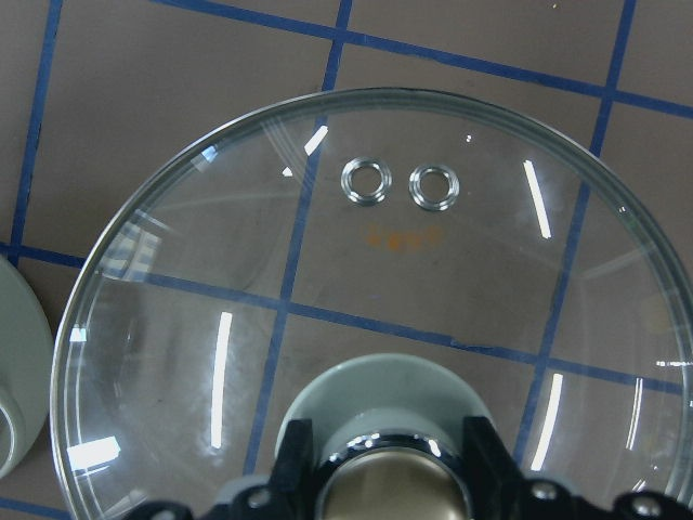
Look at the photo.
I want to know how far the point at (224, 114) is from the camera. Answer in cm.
43.0 cm

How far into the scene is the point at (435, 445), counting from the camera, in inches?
5.1 in

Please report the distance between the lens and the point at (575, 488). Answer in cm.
40.2 cm

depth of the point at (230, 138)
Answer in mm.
177 mm

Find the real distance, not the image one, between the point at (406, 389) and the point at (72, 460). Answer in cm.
12.9 cm

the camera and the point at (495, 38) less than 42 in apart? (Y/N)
Y

